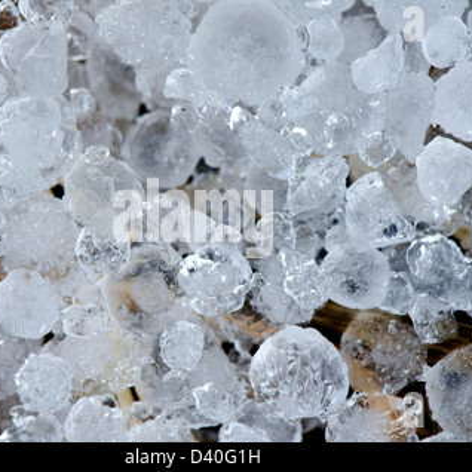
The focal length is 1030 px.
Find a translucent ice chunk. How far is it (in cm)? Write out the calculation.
Position in the image: (299, 374)
Edges: (251, 361), (346, 389)
Span in the image = √((346 - 251)² + (389 - 361)²) = 99 px
Real span ≈ 1.0 cm
Depth = focal length × real span / span in the image = 1030 × 1.0 / 99 = 10.4 cm
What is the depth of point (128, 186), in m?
0.11
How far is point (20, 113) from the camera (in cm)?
10.7
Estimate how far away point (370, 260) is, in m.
0.11
